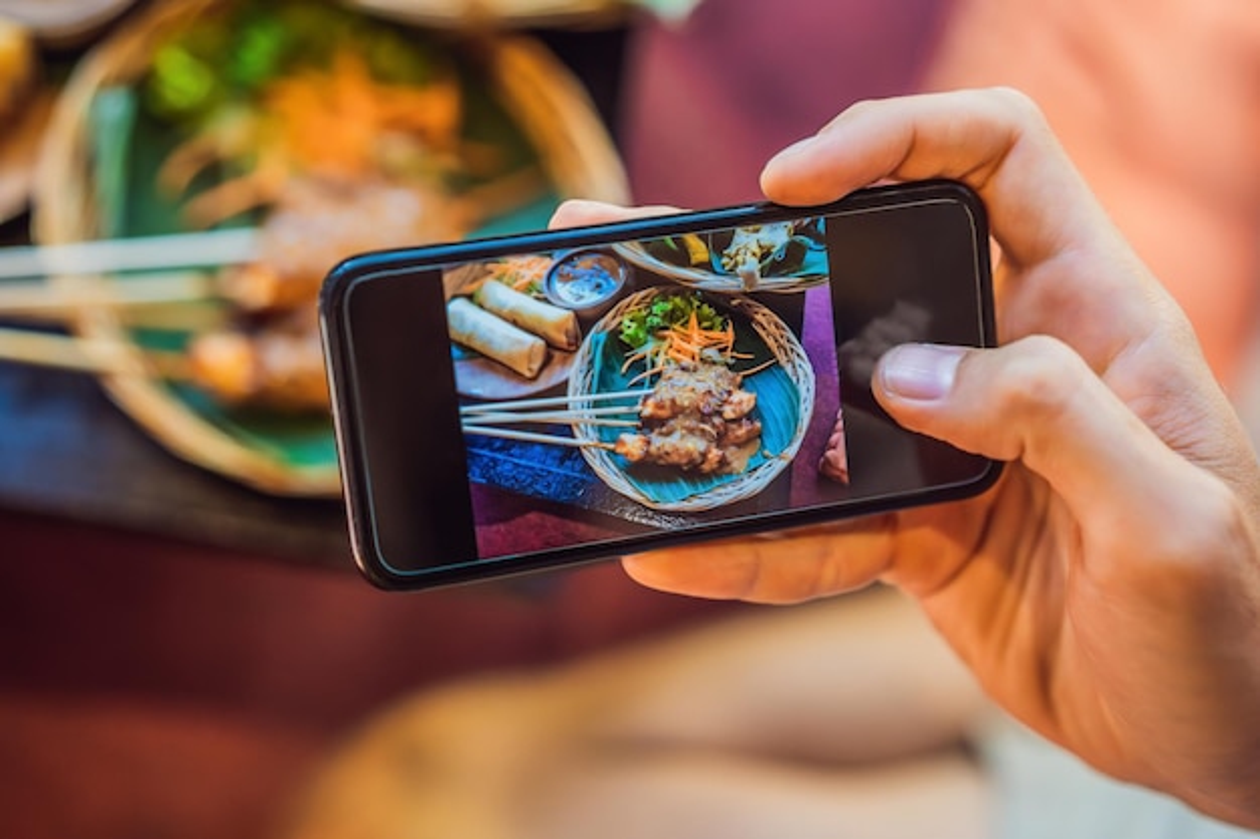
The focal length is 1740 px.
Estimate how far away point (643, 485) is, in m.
0.384
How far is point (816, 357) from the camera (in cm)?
38.2
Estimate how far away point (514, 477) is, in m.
0.382
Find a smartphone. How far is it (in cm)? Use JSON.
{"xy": [647, 381], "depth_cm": 37.9}
